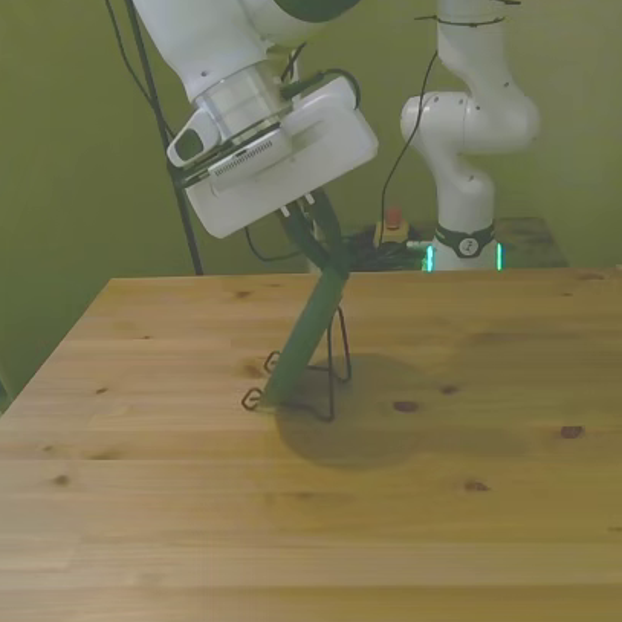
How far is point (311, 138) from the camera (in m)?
0.57
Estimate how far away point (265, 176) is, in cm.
59.0
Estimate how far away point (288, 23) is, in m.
0.55
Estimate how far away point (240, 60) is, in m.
0.54
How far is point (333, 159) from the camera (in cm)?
57.3
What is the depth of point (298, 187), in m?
0.59
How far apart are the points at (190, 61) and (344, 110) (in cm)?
14.3
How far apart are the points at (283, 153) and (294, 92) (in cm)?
5.7
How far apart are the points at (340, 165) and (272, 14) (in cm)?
14.8
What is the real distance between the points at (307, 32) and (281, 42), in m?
0.03
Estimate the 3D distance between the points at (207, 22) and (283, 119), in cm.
10.3
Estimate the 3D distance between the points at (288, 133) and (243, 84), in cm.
5.9
